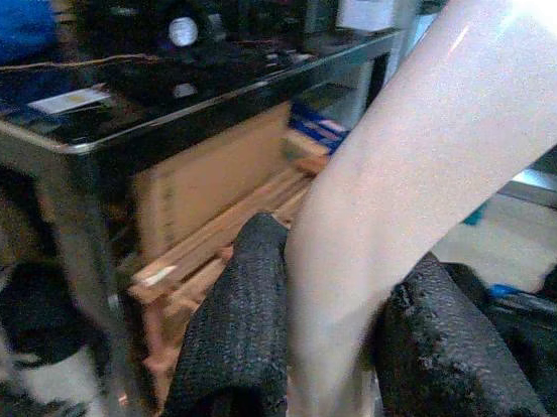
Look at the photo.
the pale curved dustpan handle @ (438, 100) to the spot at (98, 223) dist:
0.524 m
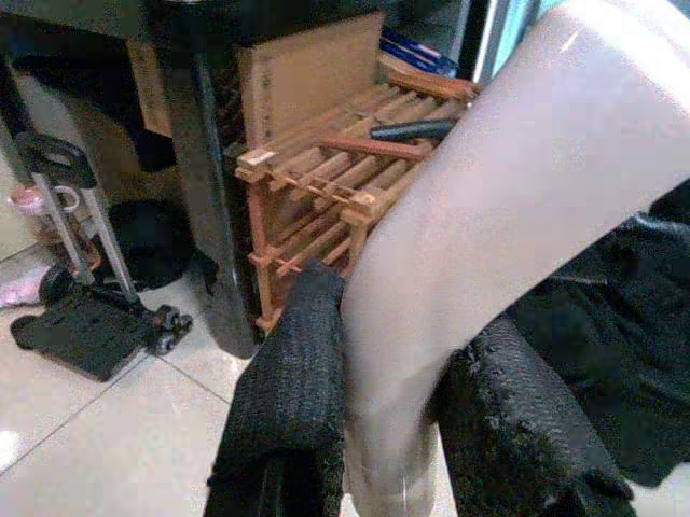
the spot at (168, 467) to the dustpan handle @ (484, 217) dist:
0.830 m
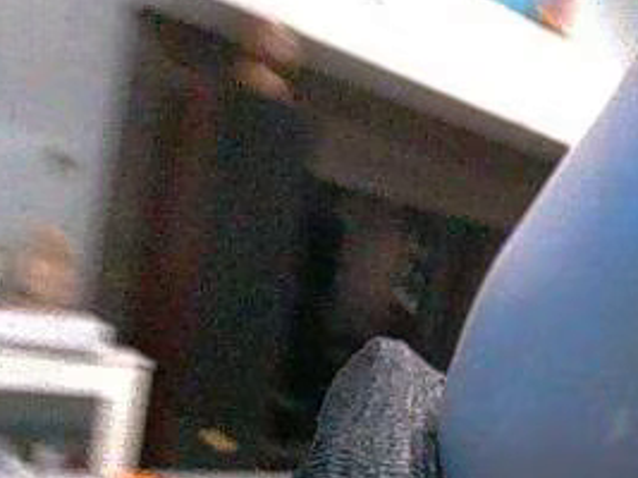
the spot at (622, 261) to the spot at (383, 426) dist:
0.023 m
